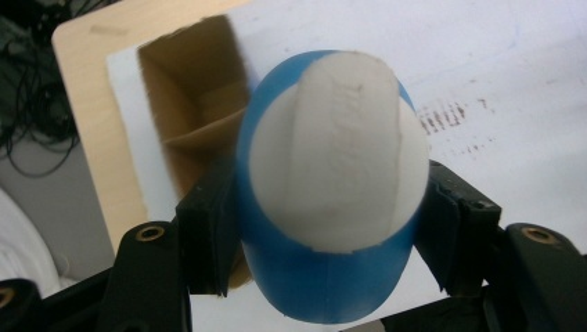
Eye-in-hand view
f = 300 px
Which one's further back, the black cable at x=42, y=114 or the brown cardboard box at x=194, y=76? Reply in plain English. Farther: the black cable
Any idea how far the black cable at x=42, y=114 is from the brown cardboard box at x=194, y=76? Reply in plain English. 1157 millimeters or so.
